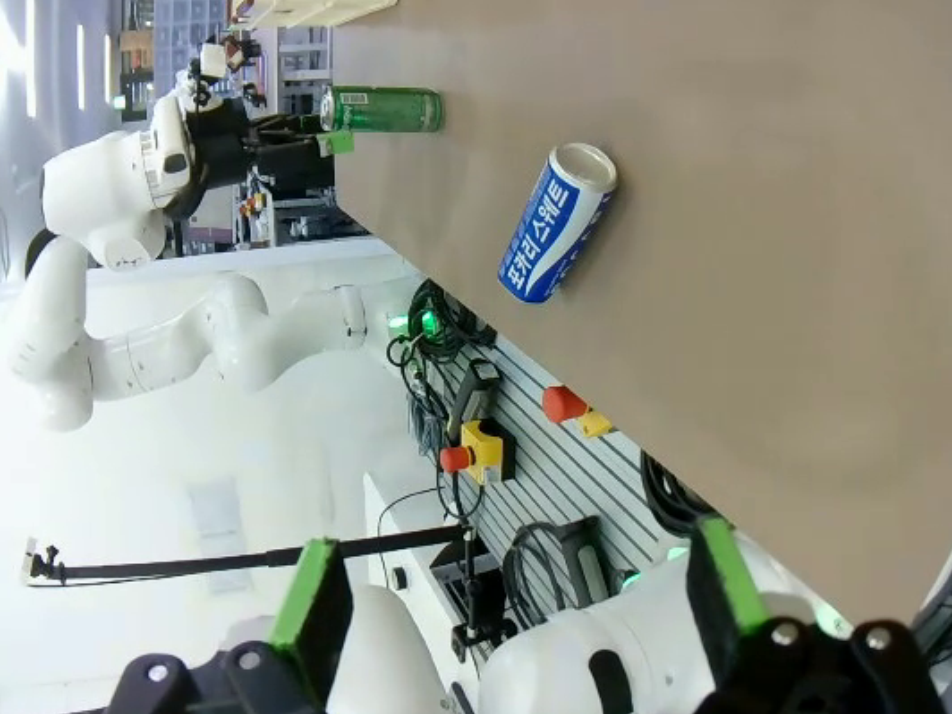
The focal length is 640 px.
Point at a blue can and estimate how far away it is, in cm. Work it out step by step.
Position in the image: (557, 222)
Edge pixels: (526, 208), (587, 238)
Apparent size = √((587 - 526)² + (238 - 208)²) = 68 px
Physical size ≈ 5.2 cm
Depth = focal length · physical size / apparent size = 640 · 5.2 / 68 = 48.9 cm
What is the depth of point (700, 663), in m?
0.432
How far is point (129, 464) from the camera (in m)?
2.113
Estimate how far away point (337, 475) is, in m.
2.486
